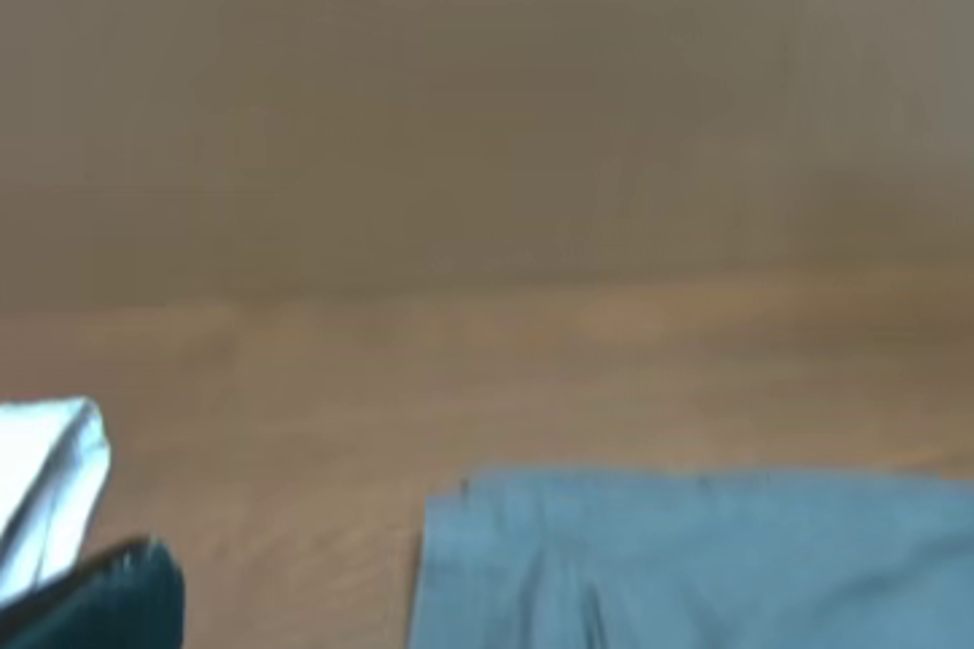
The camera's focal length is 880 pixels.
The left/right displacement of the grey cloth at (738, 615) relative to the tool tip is 3 inches right.
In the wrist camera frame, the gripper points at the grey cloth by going down.
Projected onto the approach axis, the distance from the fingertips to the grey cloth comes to 11 inches.
